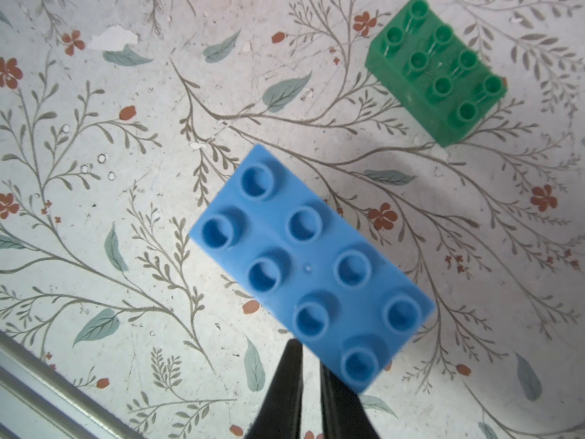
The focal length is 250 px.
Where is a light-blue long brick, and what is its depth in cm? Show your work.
Pixel: (312, 266)
Opposite edges: (220, 189), (399, 351)
Span in the image = sqrt((399 - 220)^2 + (351 - 189)^2) = 241 px
Physical span: about 6.2 cm
Depth = focal length * physical span / span in the image = 250 * 6.2 / 241 = 6.4 cm
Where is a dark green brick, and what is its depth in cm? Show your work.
Pixel: (438, 71)
Opposite edges: (387, 26), (479, 120)
Span in the image = sqrt((479 - 387)^2 + (120 - 26)^2) = 132 px
Physical span: about 6.2 cm
Depth = focal length * physical span / span in the image = 250 * 6.2 / 132 = 11.7 cm
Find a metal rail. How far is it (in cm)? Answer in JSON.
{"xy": [37, 373], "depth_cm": 15.6}
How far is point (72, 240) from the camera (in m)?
0.153
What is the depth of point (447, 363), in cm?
14.1
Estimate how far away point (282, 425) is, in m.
0.060
